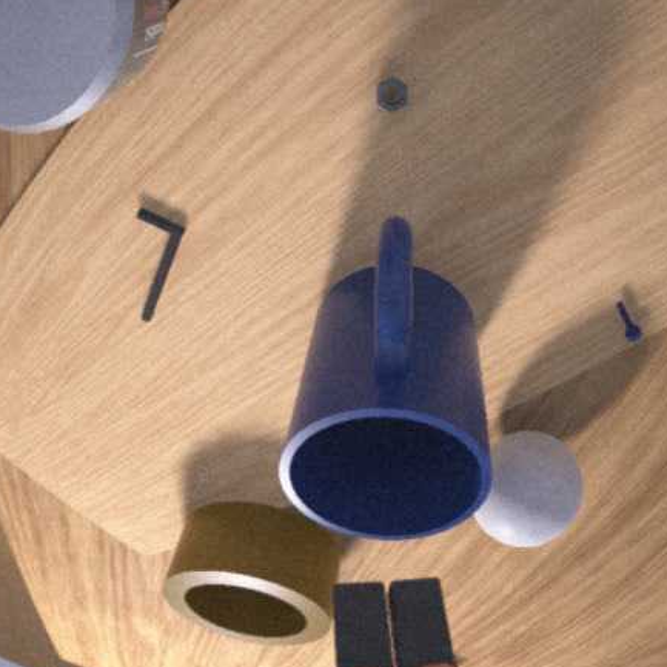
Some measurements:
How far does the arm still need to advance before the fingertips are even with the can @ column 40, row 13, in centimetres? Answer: 10.4 cm or so.
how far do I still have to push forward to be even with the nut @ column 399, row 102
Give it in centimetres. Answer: 11.8 cm or so.
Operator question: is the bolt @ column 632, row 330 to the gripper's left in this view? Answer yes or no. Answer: No.
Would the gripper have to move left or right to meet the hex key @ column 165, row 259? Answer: Easy: left.
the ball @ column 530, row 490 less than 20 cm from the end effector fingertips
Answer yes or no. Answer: Yes.
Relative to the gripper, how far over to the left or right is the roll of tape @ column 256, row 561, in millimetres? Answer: About 38 mm to the left.
